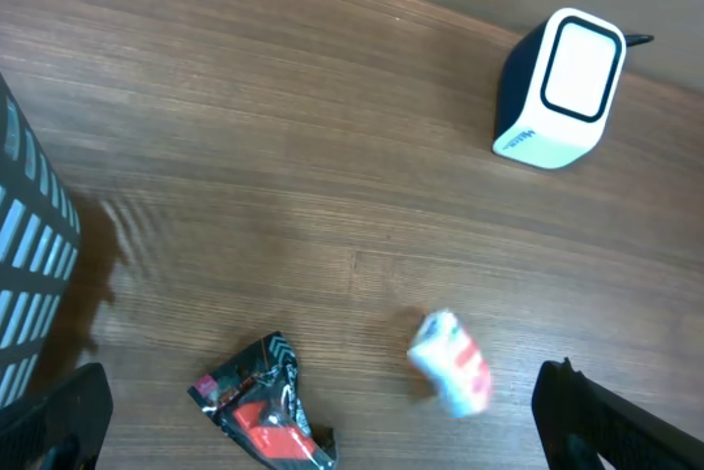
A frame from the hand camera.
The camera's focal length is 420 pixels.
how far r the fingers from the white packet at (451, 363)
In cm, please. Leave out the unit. 27.0
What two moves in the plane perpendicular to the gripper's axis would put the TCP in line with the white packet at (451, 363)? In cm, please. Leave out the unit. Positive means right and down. (10.2, 16.7)
